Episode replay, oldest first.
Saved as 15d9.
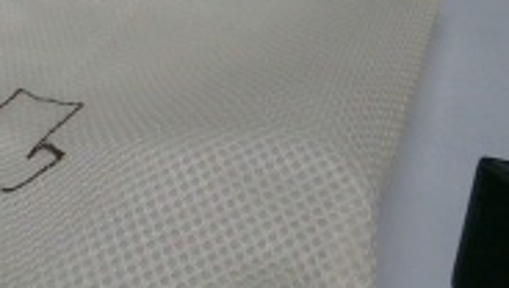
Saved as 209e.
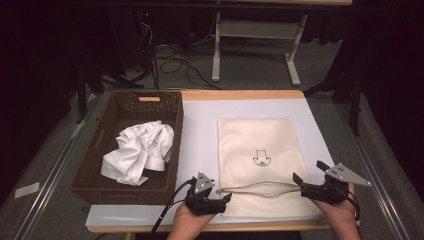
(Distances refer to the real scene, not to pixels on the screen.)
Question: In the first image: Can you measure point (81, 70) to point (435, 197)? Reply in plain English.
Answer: About 15.5 cm.

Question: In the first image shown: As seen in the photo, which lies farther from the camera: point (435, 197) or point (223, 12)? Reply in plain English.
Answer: Point (223, 12), by depth.

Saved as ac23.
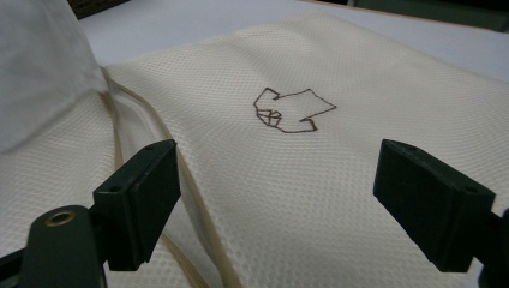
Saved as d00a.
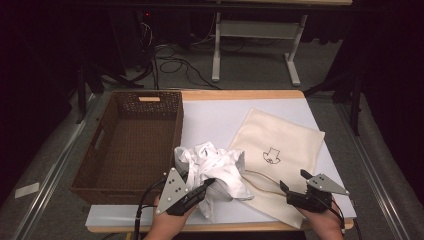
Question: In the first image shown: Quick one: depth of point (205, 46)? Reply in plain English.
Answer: About 29.2 cm from the camera.

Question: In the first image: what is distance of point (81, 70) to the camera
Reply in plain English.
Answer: 26.7 cm from the camera.

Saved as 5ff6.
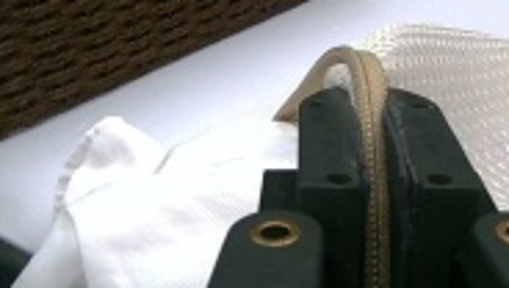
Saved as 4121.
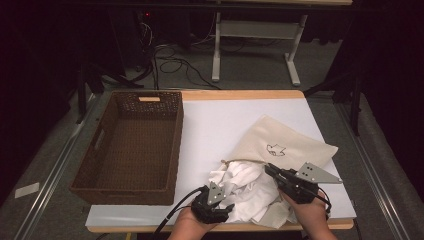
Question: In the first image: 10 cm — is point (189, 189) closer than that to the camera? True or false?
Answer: false

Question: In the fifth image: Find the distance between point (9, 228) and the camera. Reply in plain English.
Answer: 29.4 cm.

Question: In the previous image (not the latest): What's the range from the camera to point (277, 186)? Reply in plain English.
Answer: It's 9.0 cm away.

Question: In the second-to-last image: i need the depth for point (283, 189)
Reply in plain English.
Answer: About 8.9 cm from the camera.

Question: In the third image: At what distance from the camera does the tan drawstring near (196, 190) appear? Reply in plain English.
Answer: Its depth is about 14.0 cm.

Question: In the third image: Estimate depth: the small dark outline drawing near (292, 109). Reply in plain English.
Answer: Somewhere near 21.2 cm.

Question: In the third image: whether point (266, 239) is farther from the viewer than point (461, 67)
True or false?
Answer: false

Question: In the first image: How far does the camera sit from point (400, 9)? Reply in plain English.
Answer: It's about 32.8 cm away.

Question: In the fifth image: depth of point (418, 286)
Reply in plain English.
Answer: It's roughly 7.9 cm from the lens.

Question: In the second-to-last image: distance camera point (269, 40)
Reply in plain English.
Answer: Depth: 41.6 cm.

